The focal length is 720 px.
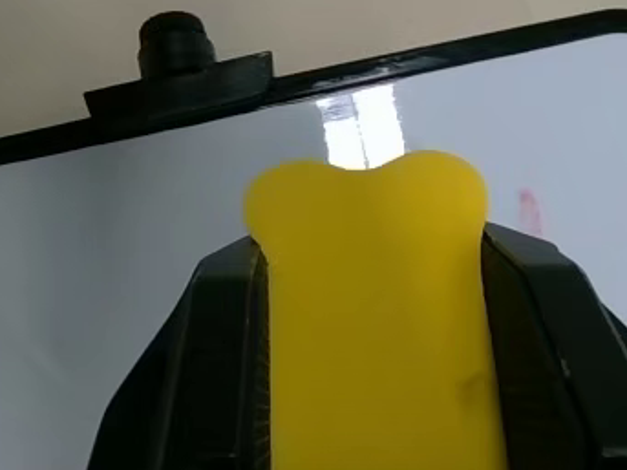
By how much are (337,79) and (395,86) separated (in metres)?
0.010

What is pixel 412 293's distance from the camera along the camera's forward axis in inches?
3.57

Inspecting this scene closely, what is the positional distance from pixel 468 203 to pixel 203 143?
0.159ft

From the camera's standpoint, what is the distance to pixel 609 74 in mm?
128

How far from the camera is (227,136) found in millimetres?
122

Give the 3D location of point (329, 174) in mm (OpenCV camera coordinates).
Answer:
(2, -8, 97)

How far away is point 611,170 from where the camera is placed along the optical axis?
0.123 m

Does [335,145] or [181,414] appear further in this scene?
[335,145]

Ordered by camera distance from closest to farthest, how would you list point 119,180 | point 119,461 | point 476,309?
1. point 119,461
2. point 476,309
3. point 119,180

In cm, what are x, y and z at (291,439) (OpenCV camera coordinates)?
(-0.3, 2.3, 8.3)

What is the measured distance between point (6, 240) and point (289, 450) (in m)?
0.062

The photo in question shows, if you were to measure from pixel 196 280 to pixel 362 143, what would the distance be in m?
0.049

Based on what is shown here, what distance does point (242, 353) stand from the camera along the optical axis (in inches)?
2.84

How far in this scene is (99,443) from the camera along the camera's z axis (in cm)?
6.6

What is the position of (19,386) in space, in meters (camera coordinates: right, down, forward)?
(-0.045, 0.023, 0.110)

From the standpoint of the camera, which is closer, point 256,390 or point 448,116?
point 256,390

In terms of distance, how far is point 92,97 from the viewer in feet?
0.395

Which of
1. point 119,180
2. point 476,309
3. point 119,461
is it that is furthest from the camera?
point 119,180

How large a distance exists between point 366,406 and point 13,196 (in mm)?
70

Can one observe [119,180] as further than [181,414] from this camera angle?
Yes

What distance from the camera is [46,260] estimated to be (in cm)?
11.5

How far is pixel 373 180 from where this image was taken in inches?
3.82

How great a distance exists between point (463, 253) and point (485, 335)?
0.011 meters
